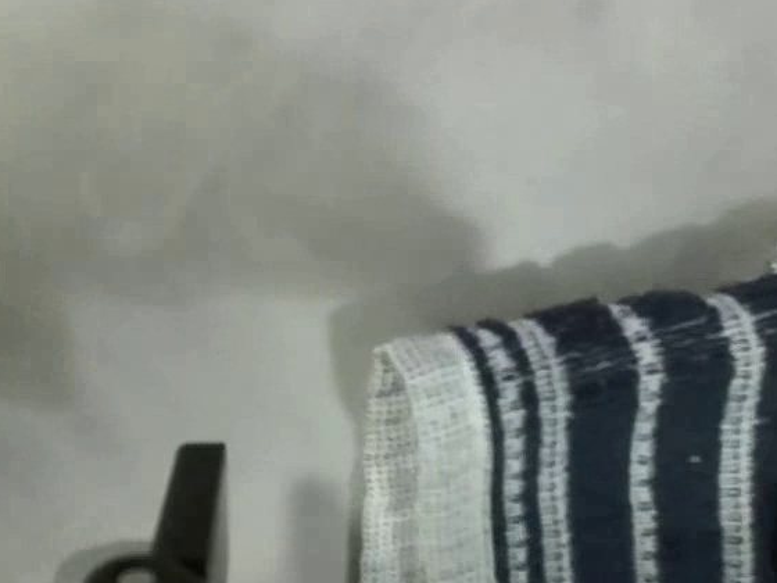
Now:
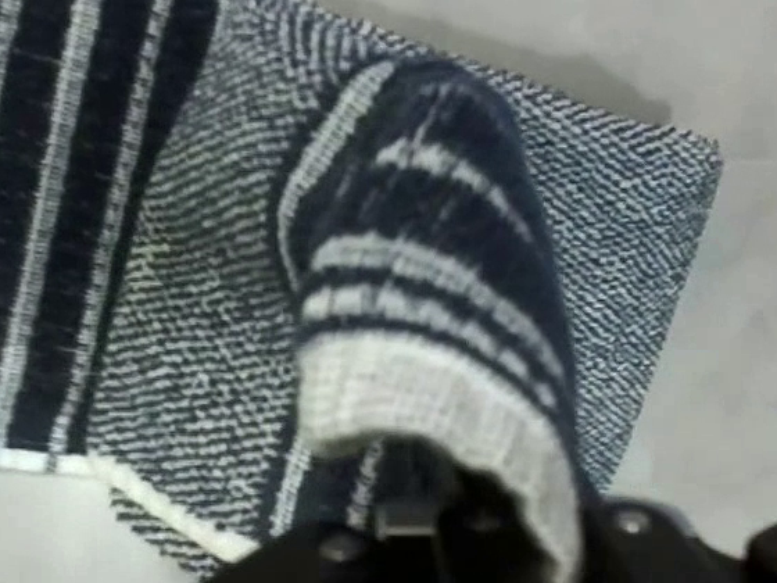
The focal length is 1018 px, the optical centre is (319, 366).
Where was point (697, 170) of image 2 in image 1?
out of view
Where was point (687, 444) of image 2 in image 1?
out of view
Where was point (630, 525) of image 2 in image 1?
on the gripper
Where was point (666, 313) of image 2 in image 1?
out of view
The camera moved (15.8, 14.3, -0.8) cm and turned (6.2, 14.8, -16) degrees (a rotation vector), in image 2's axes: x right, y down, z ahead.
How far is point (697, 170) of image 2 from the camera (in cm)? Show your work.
Same point in image 1: out of view, so can't triangulate
Estimated depth ≈ 32.8 cm
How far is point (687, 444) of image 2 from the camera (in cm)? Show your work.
Same point in image 1: out of view, so can't triangulate
Estimated depth ≈ 42.9 cm
